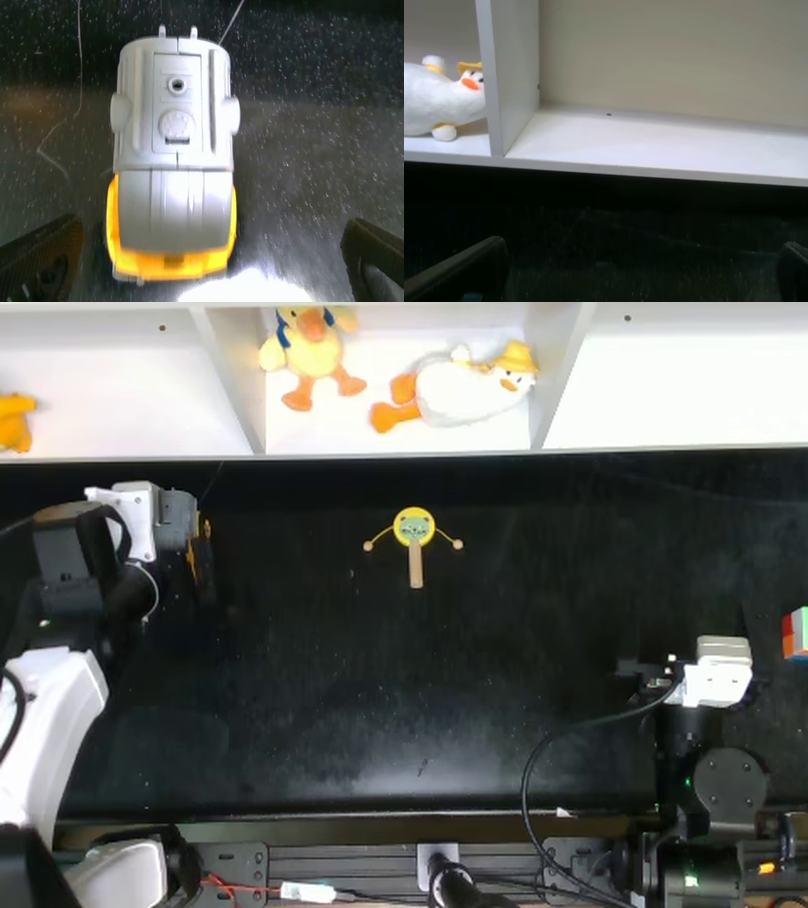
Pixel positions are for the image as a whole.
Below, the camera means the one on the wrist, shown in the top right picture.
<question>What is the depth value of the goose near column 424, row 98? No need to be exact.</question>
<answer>11 in</answer>
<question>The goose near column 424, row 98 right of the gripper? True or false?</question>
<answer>false</answer>
